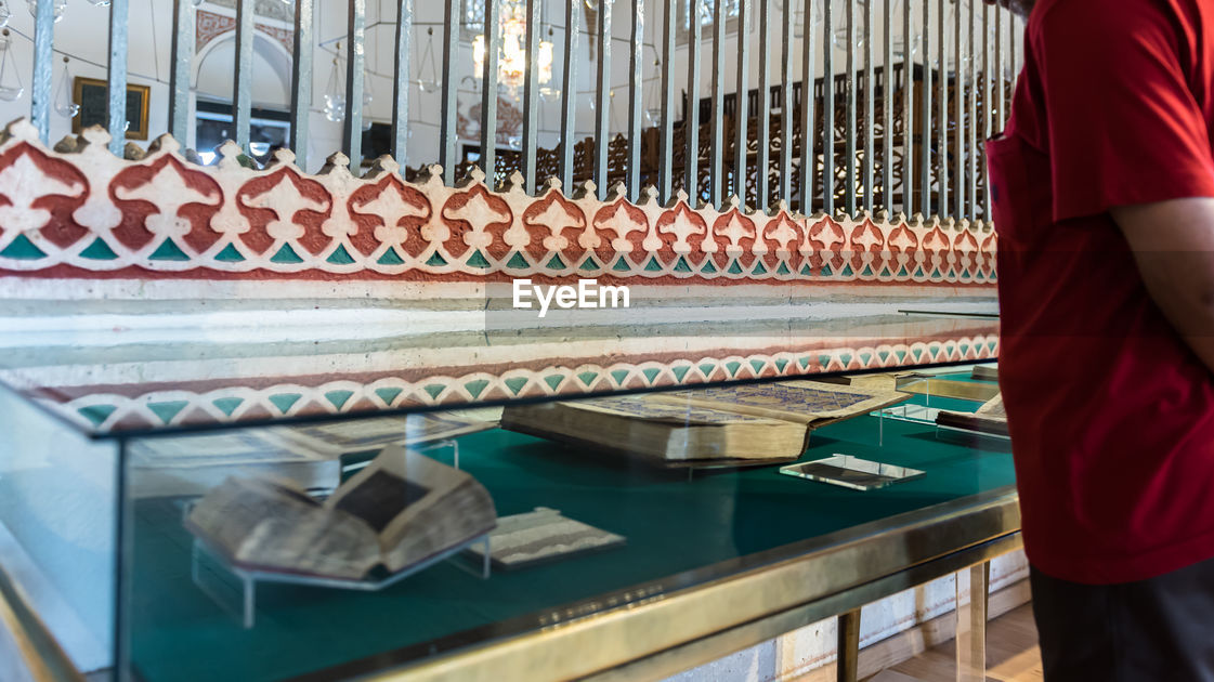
estimated 3D distance, the red polo shirt at <1075, 284> to the open antique book at <701, 420>: 46 centimeters
the open antique book at <701, 420> maximum length: 49 centimeters
the dark trousers at <1174, 617> observed depth: 116 centimeters
